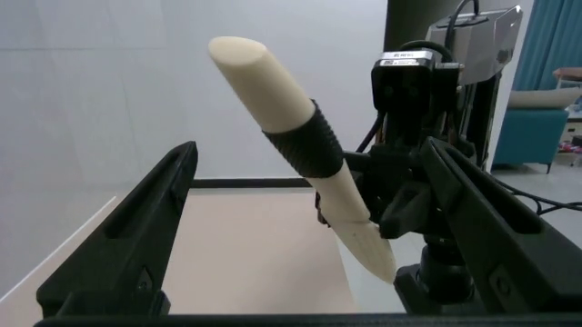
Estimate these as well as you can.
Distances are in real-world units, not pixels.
<question>Measure the spot at (x=406, y=283) to the spot at (x=181, y=279), straight line.</question>
<answer>0.422 meters</answer>
<question>How far does the spot at (x=526, y=252) lie from the point of view of this shot?</question>
<answer>0.073 meters</answer>
<question>Depth of the spot at (x=181, y=279) minus depth of the spot at (x=541, y=269)?</question>
<answer>0.504 meters</answer>
<question>What is the distance between the camera and the spot at (x=226, y=233)?</question>
<answer>0.723 meters</answer>
<question>Depth order question: does the spot at (x=406, y=283) come after the spot at (x=63, y=306) going away from the camera? Return a boolean.</question>
<answer>true</answer>
<question>what's the real distance the spot at (x=541, y=269) to the spot at (x=63, y=306)</question>
<answer>0.106 meters</answer>
<question>What is the depth value of the spot at (x=457, y=182)?</question>
<answer>0.102 meters</answer>
